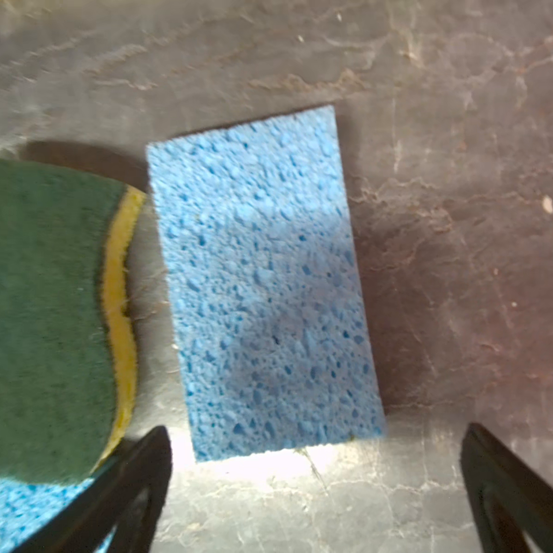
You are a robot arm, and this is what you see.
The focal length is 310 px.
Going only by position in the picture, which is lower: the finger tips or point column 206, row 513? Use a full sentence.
In the picture, point column 206, row 513 appears lower than the finger tips.
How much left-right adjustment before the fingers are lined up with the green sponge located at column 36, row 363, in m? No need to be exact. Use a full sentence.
The lateral shift required before the jaws line up with the green sponge located at column 36, row 363 is 0.10 m to the left.
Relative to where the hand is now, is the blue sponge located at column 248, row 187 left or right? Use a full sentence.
From the hand's current position, the blue sponge located at column 248, row 187 is to the left.
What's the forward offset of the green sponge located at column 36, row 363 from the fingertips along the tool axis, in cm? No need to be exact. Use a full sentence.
For the fingertips to be even with the green sponge located at column 36, row 363, the arm must advance 3 cm.
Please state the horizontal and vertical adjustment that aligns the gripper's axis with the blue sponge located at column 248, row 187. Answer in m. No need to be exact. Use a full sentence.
The sideways and vertical offset from the gripper's axis to the blue sponge located at column 248, row 187 is 0.02 m to the left and 0.06 m up.
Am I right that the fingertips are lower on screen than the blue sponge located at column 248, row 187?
Yes.
